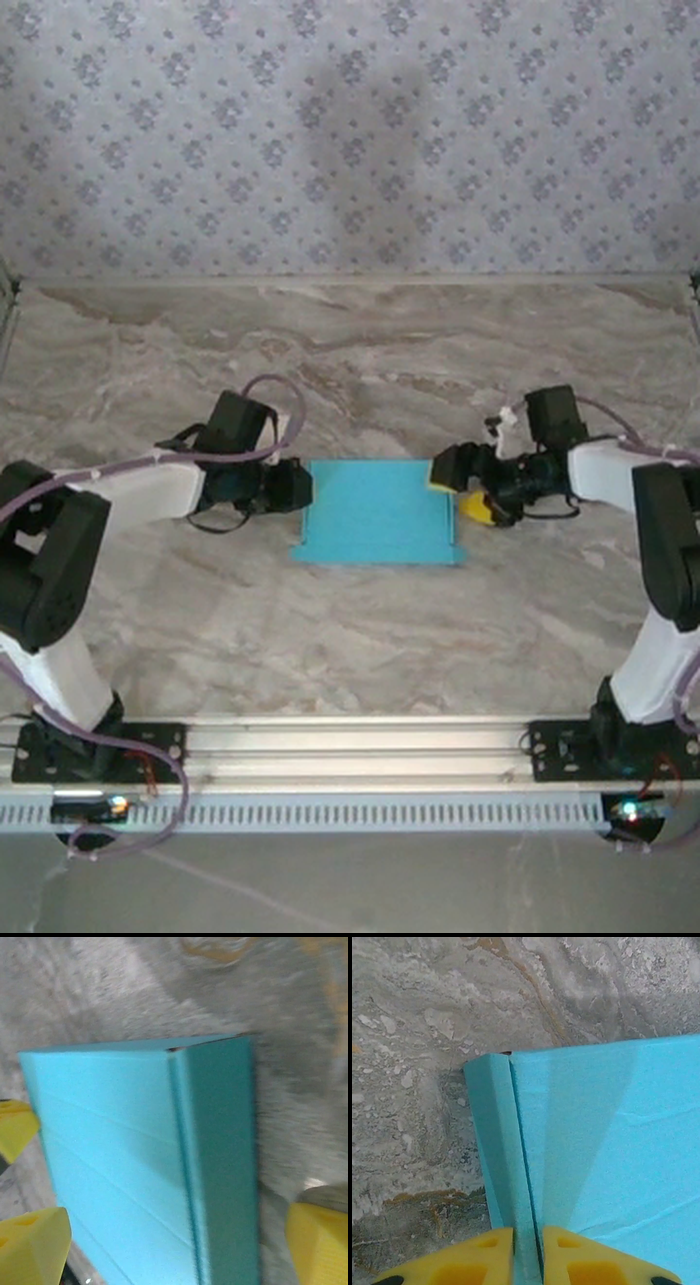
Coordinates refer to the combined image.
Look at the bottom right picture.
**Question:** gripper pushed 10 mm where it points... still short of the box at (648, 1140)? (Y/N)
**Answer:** Y

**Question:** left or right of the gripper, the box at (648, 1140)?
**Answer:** Right

